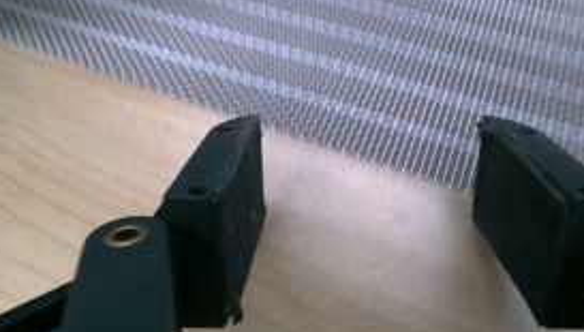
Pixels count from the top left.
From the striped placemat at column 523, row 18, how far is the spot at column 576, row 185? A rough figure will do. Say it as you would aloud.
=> Eight centimetres.
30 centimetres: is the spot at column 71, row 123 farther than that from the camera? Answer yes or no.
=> No.
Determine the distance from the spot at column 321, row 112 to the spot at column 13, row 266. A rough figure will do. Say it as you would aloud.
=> Eight centimetres.
